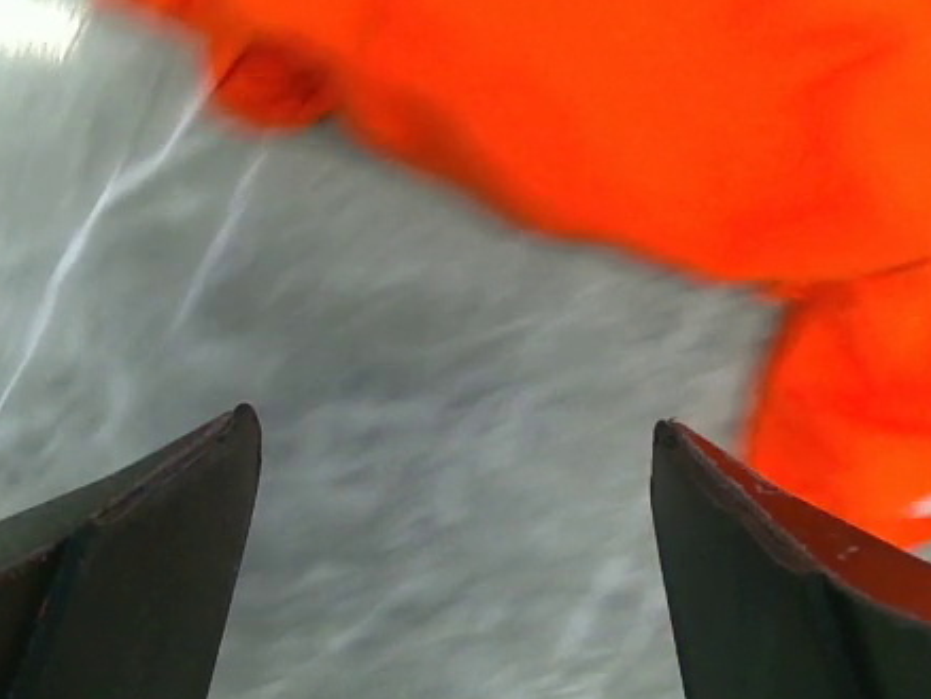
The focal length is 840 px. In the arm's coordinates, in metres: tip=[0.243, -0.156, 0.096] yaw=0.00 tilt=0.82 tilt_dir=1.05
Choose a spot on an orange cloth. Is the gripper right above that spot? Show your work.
Orange cloth: pixel (821, 64)
Spot straight below the gripper: (307, 341)
Offset right in the picture ≈ 0.152 m
Offset up in the picture ≈ 0.081 m
Picture right, in the arm's axes = (cos(yaw), sin(yaw)) = (cos(0.00), sin(0.00)) = (1.000, 0.000)
Picture up, in the arm's axes = (-sin(yaw), cos(yaw)) = (0.000, 1.000)
Move = offset right * picture right + offset up * picture up = 0.152 * (1.000, 0.000) + 0.081 * (0.000, 1.000) = (0.152, 0.081) m
Goal = tip + move = (0.243, -0.156) + (0.152, 0.081) = (0.395, -0.075) m
Length of the move = sqrt(0.152^2 + 0.081^2) = 0.172 m
Lined up (within 0.02 m)? 0.172 >= 0.02, so no
